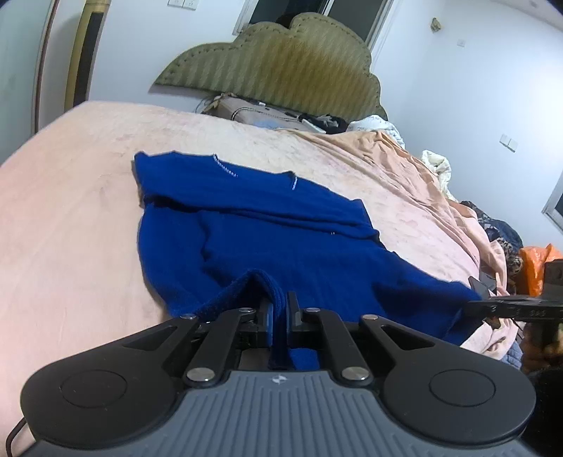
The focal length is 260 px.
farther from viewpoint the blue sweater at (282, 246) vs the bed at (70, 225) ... The blue sweater
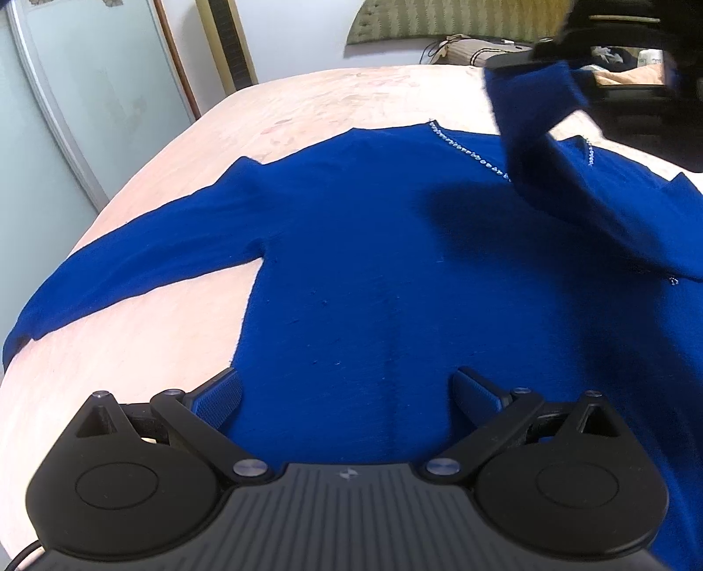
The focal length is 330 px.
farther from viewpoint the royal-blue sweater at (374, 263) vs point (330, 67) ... Point (330, 67)
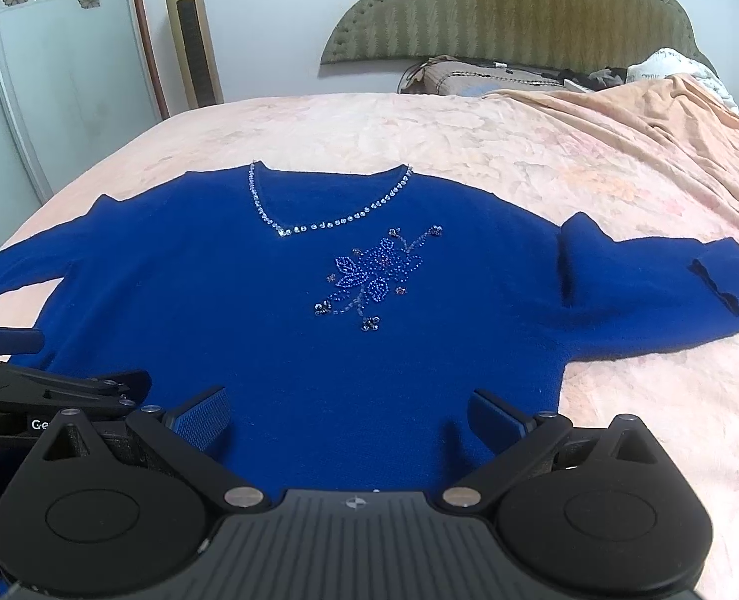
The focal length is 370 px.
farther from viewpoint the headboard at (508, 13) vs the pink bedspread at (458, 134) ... The headboard
